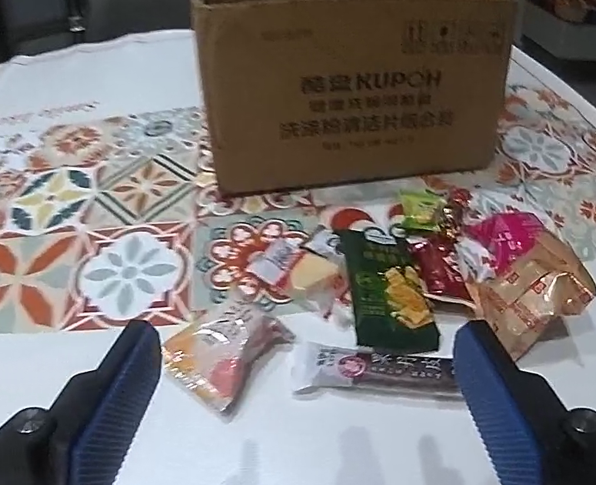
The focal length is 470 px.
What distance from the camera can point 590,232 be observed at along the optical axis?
0.33 meters

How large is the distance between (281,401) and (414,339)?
81 millimetres

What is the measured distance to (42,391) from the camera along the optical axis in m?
0.24

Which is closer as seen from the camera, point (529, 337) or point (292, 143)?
point (529, 337)

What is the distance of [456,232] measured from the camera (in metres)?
0.33

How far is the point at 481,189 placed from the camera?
36.9cm

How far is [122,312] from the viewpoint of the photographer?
0.948 ft

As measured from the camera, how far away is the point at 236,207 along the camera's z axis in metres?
0.36

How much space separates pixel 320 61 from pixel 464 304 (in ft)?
0.59

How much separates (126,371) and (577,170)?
0.43m

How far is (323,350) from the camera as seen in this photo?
0.25 metres

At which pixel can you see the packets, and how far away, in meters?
[390, 288], 0.271 meters

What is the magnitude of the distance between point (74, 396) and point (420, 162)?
1.097 feet

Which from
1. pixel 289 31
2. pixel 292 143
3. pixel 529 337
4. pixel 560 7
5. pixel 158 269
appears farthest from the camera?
pixel 560 7

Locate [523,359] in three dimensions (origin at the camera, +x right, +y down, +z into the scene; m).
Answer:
(0.132, 0.071, 0.251)

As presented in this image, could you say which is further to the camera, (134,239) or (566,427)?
(134,239)

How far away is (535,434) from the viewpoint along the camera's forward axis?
73mm

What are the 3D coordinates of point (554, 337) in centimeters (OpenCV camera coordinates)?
(15.9, 6.2, 26.1)
